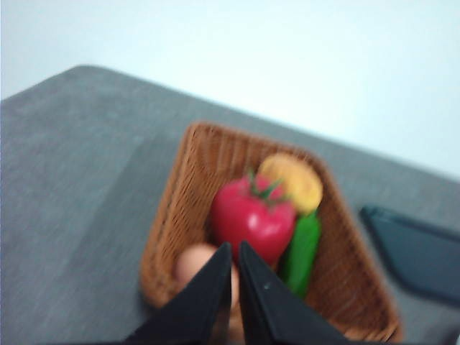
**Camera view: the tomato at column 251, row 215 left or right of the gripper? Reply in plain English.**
To reach the tomato at column 251, row 215, the hand has to go right.

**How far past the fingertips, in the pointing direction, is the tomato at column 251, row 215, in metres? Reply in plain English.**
The forward distance from the fingertips along the approach axis to the tomato at column 251, row 215 is 0.15 m.

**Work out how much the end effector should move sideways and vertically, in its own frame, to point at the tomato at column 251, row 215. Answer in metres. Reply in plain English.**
To line the gripper up with the tomato at column 251, row 215 in its own frame, it should move 0.01 m right and 0.06 m down.

